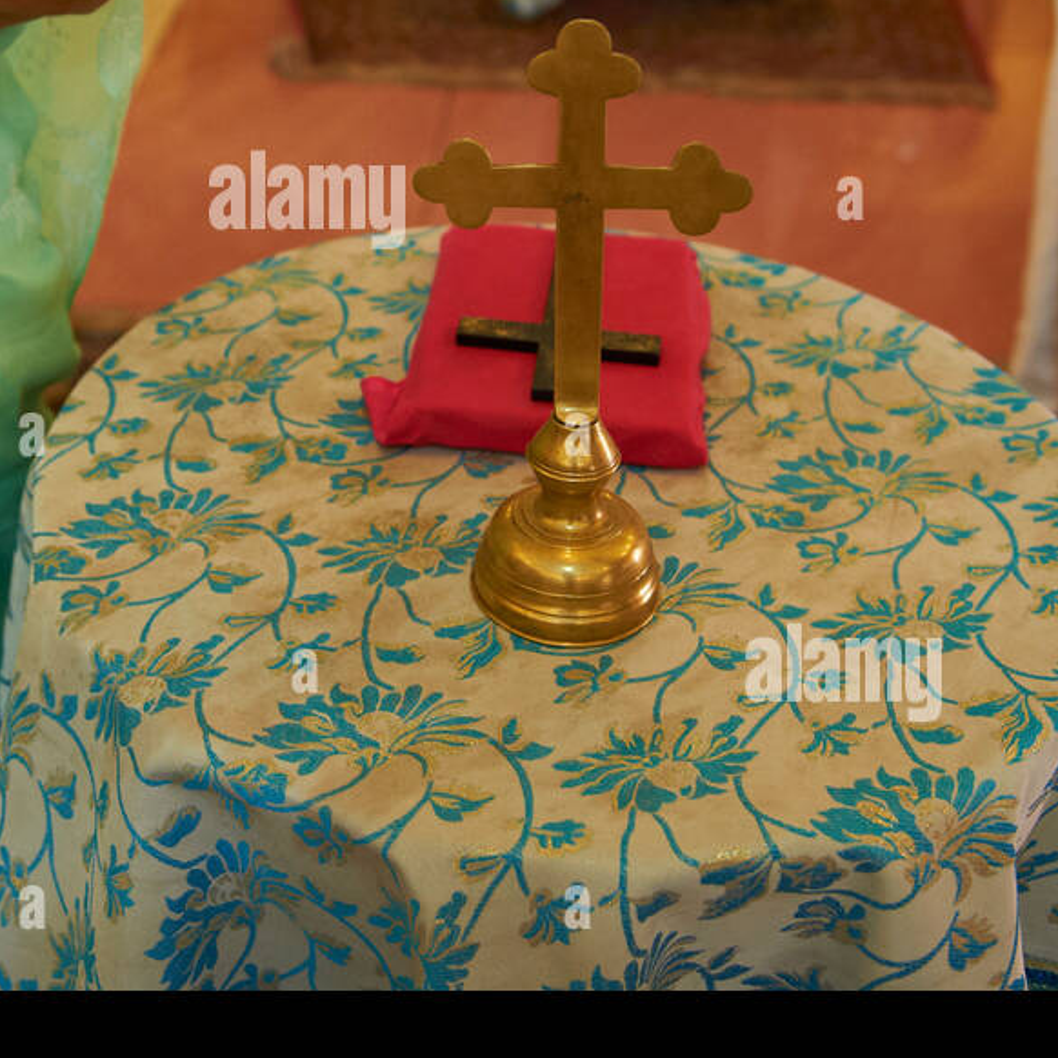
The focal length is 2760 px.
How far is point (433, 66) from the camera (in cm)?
311.7
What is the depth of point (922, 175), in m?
2.860
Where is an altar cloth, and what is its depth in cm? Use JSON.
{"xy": [560, 777], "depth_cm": 146.2}
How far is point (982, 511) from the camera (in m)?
1.590
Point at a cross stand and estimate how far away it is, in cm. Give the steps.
Location: (575, 459)
Opposite edges: (566, 648), (589, 19)
Size in the image = √((589 - 566)² + (648 - 19)²) = 629 px
True size ≈ 34.1 cm
Distance = focal length · true size / size in the image = 2760 · 34.1 / 629 = 149.6 cm
